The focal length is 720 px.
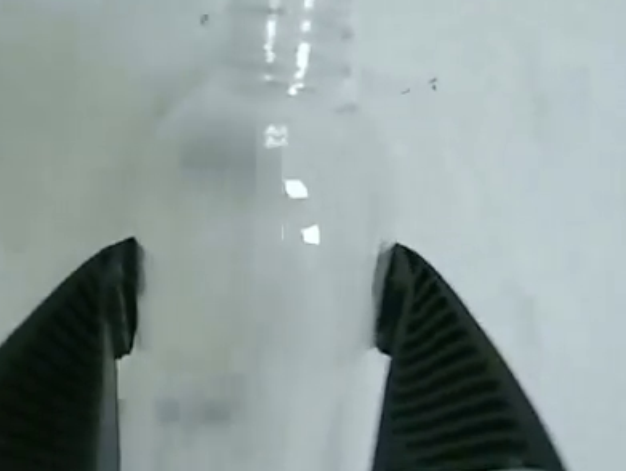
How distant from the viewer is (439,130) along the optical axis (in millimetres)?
155

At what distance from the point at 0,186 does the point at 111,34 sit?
0.04m

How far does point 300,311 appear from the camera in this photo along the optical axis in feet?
0.50

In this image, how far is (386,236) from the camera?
0.524ft

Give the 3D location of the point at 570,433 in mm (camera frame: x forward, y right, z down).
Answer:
(186, 63, 49)

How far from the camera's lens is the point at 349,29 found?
145mm

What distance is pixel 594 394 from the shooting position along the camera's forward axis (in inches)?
7.21

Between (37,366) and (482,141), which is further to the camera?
(482,141)

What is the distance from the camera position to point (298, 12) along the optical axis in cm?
14.2

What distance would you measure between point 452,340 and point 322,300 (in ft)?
0.15

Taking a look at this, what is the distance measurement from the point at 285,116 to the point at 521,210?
0.06 m

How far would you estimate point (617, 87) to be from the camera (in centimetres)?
15.6

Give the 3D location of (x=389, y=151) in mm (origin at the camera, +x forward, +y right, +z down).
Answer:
(155, 17, -18)

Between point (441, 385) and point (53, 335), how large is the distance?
57mm

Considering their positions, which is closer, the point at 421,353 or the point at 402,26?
the point at 421,353

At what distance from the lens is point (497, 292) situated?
0.17 metres

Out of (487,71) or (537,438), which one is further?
(487,71)

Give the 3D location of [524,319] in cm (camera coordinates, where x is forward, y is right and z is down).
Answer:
(17.4, 4.9, 1.9)

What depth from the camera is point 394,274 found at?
0.13m

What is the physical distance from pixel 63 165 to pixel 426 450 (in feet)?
0.31
